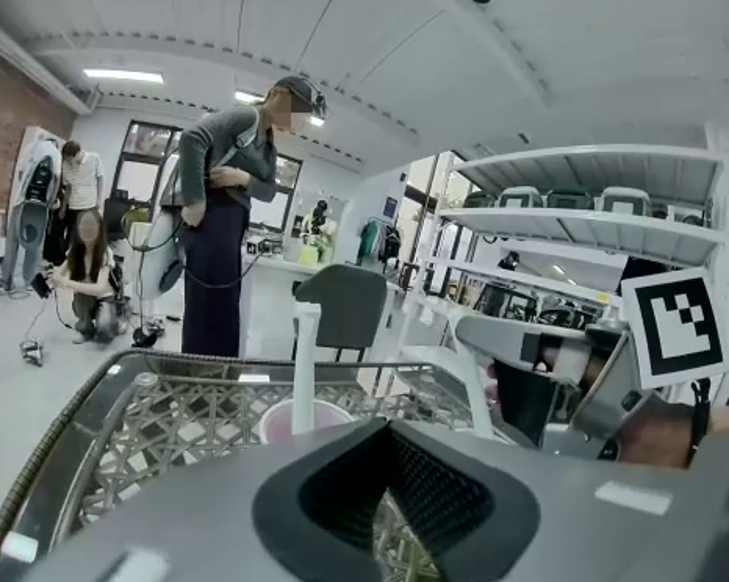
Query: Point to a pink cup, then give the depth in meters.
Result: (280, 423), 0.18 m
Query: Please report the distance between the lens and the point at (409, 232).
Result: The range from the camera to the point at (409, 232) is 5.89 m.
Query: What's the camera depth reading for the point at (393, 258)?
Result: The point at (393, 258) has a depth from the camera of 5.57 m.
